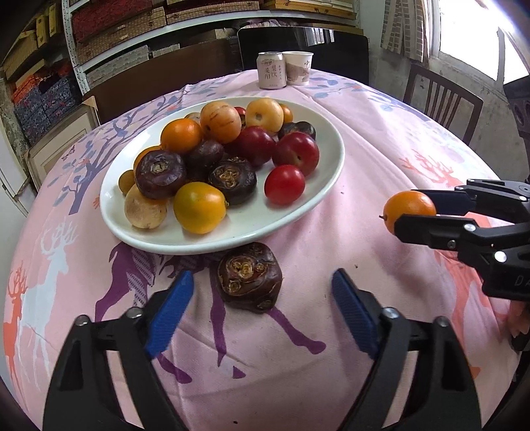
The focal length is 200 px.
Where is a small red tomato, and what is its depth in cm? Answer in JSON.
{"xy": [286, 180], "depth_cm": 14.5}
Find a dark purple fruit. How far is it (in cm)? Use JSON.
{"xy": [161, 171], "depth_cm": 13.3}
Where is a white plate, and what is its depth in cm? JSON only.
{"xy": [252, 220], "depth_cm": 15.7}
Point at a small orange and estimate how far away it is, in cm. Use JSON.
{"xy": [181, 135], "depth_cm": 14.9}
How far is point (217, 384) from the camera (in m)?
0.090
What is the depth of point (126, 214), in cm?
13.7
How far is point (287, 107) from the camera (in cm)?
22.2
